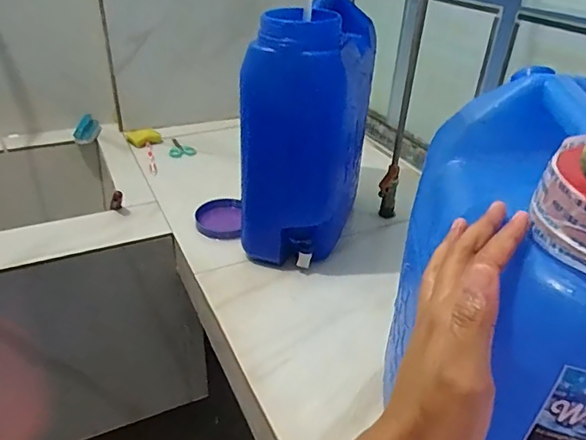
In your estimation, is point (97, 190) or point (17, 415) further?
point (97, 190)

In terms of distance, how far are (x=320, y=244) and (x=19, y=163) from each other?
0.865 metres

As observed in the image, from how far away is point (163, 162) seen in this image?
46.77 inches

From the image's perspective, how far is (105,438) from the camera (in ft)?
3.674

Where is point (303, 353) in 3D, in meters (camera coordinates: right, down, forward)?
(0.015, 0.194, 0.714)

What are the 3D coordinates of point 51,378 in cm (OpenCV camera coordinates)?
(-51.0, 33.4, 100.2)

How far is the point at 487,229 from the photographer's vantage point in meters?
0.290

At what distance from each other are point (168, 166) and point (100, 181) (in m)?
0.361

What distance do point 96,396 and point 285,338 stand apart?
61.0 cm

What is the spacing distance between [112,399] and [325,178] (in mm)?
737

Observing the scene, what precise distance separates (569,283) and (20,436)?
115.3cm

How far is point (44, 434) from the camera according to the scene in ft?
3.478

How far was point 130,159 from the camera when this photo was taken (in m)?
1.251

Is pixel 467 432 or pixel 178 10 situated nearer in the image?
pixel 467 432

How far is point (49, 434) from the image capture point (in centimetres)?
106.7

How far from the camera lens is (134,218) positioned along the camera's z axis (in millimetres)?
993

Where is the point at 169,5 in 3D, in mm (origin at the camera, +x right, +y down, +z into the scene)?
(-324, -556, 1280)

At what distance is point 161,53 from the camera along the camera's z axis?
1.313 metres

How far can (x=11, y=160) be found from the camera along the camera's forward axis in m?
1.211

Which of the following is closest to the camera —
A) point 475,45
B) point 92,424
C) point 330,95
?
point 330,95

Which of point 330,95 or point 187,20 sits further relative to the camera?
point 187,20

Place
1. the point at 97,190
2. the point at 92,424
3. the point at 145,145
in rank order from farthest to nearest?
the point at 97,190
the point at 145,145
the point at 92,424

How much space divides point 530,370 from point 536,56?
0.742m
